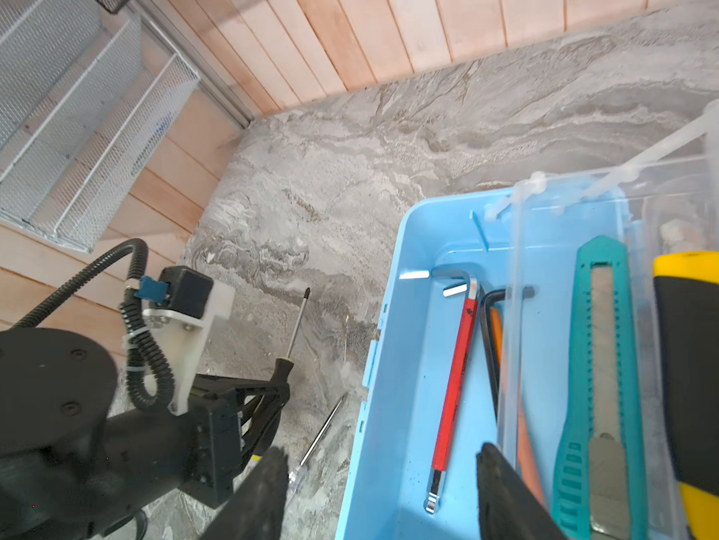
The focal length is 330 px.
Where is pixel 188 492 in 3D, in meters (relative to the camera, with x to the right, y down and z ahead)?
(-0.118, 0.144, 0.234)

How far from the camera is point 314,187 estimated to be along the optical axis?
0.50 metres

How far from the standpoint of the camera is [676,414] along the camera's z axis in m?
0.14

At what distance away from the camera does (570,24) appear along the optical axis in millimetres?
396

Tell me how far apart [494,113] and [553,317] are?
0.791 feet

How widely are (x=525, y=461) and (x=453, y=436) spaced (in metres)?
0.05

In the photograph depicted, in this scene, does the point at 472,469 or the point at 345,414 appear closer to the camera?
the point at 472,469

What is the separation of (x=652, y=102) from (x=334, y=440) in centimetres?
40.7

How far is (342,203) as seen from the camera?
1.486 ft

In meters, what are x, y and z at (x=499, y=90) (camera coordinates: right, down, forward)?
(0.167, -0.200, 0.390)

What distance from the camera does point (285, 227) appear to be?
49.9cm

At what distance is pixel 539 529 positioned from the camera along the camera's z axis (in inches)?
2.46

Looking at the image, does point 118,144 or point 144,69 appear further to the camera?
point 144,69

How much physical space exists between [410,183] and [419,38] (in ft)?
0.77

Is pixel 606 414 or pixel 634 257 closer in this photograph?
pixel 606 414

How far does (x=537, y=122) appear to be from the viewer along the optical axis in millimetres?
344

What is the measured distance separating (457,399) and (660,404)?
13.4 centimetres

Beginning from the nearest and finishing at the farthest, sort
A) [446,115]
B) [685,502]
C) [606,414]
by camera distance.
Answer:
[685,502] → [606,414] → [446,115]

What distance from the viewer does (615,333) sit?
16.2cm

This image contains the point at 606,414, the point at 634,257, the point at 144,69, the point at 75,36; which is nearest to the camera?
the point at 606,414

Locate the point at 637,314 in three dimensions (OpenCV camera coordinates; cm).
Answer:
(14.5, 2.2, 16.6)

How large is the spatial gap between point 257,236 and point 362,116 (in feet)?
0.78

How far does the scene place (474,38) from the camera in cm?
45.5
